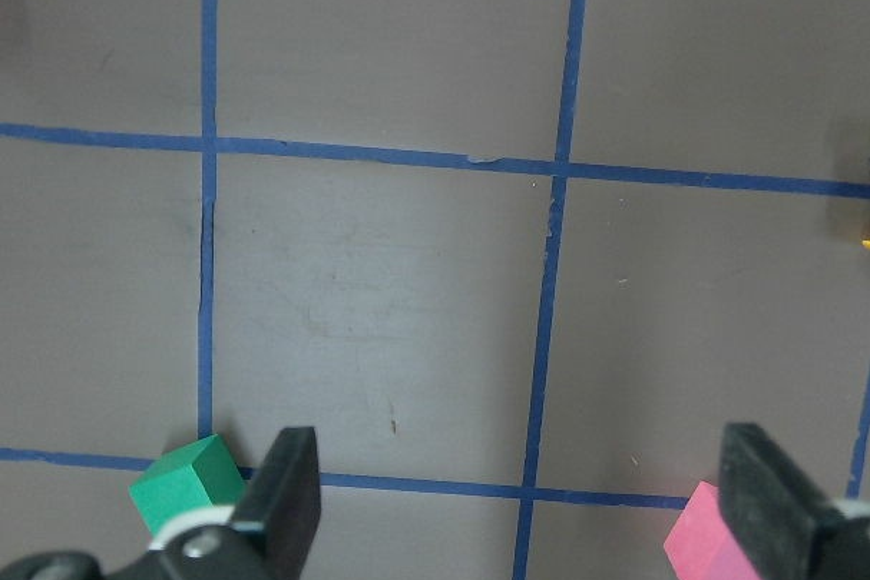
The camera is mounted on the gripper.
[request] A pointer held at the green cube seen at column 195, row 476 should indicate the pink cube seen at column 714, row 572. Which way in the image does it aim horizontally, left or right?
[reply] right
[request] A gripper heading camera-right to come level with the green cube seen at column 195, row 476 halts here. Which error is this, overshot or stopped short?
[reply] overshot
